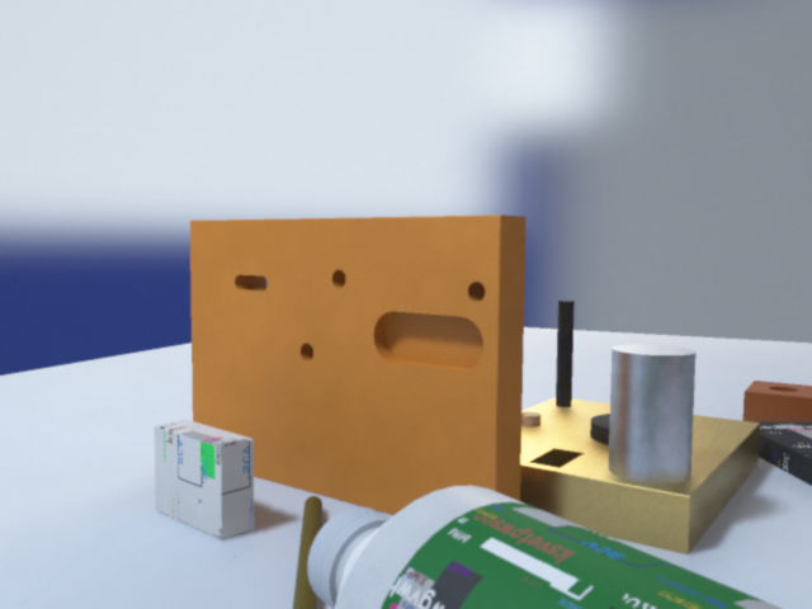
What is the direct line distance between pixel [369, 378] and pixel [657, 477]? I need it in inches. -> 5 inches
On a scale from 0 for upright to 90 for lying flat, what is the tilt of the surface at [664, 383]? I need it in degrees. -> 0 degrees
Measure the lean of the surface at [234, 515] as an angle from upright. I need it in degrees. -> 0 degrees
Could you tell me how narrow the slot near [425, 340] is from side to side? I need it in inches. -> 1 inch
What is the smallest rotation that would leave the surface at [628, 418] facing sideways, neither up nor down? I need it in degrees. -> 0 degrees
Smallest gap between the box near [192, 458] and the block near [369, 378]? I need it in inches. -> 2 inches
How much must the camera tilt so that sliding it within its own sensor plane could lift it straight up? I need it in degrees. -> 5 degrees
